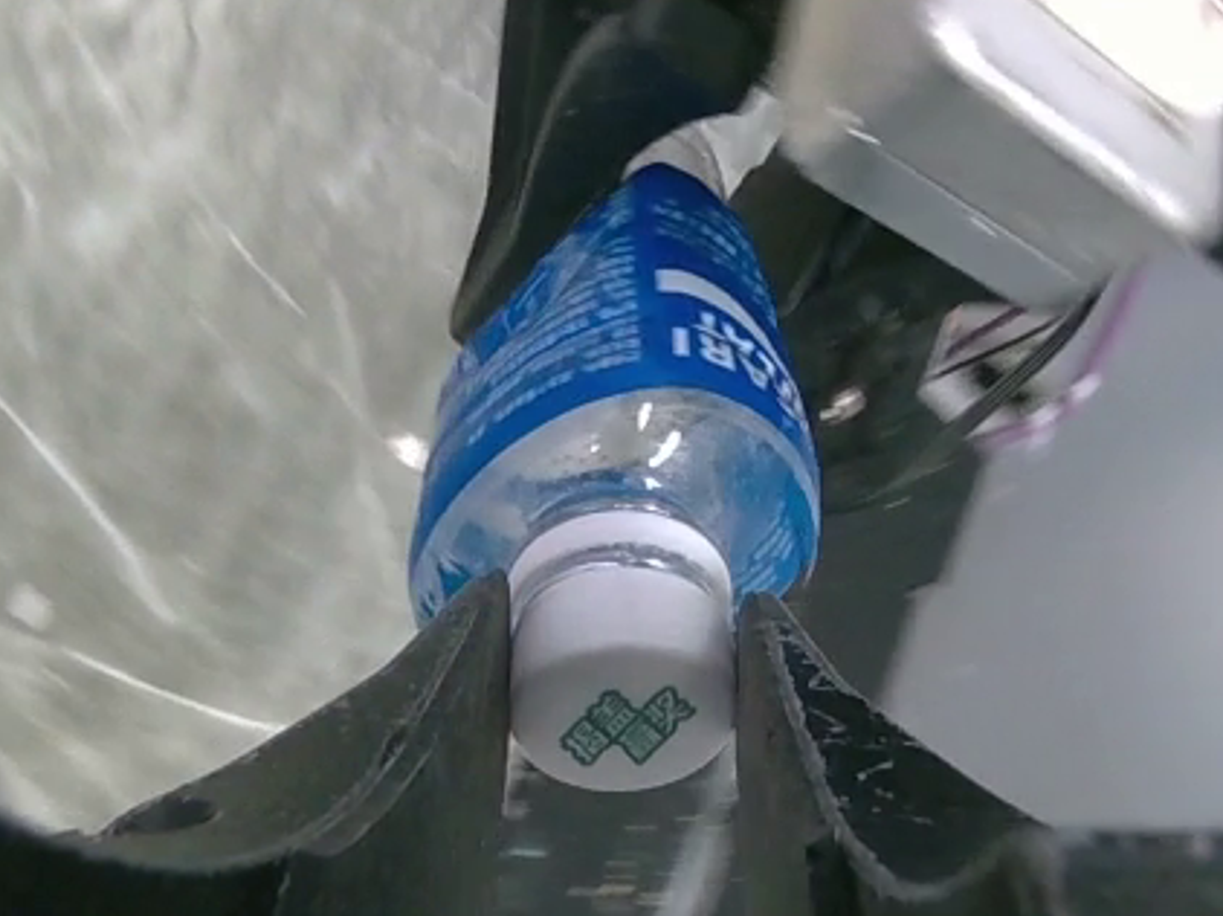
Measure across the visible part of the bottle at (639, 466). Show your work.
True span ≈ 6.5 cm
Edges: (451, 377), (815, 550)
Apparent span = √((815 − 451)² + (550 − 377)²) = 403 px
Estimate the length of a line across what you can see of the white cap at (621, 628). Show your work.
True span ≈ 3.5 cm
Edges: (621, 511), (621, 789)
Apparent span = 789 − 511 = 278 px
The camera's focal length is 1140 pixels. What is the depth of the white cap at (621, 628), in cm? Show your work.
Depth = focal length × true span / apparent span = 1140 × 3.5 / 278 = 14.4 cm
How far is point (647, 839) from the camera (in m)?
0.348
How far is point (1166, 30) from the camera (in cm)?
10.4
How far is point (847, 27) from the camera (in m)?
0.108
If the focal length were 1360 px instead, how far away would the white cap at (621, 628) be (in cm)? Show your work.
Depth = focal length × true span / apparent span = 1360 × 3.5 / 278 = 17.1 cm
